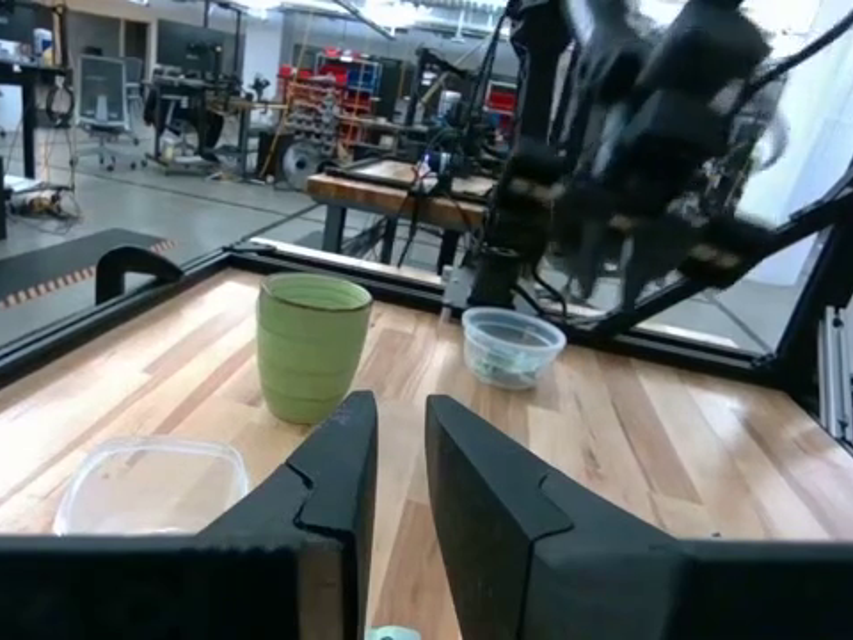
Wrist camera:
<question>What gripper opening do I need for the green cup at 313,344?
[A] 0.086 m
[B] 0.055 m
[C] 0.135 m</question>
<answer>[A]</answer>
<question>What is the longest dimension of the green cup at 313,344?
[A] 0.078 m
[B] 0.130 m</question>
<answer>[B]</answer>
